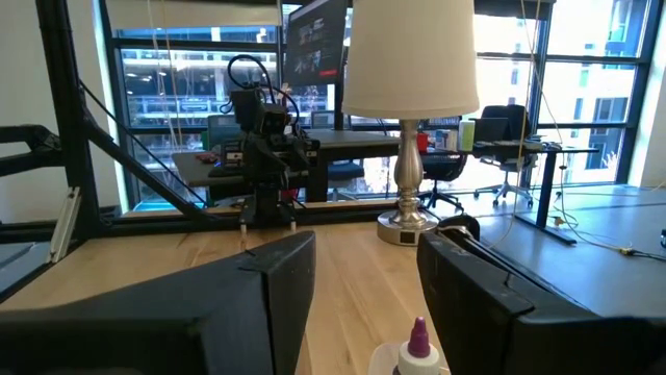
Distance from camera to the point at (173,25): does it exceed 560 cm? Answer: no
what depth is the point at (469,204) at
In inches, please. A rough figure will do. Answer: 139 in
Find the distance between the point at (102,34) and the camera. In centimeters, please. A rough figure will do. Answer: 286 cm
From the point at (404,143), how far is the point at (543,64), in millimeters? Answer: 3901 mm
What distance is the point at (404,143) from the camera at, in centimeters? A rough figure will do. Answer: 65 cm
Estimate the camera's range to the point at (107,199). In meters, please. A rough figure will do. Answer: 3.00 m
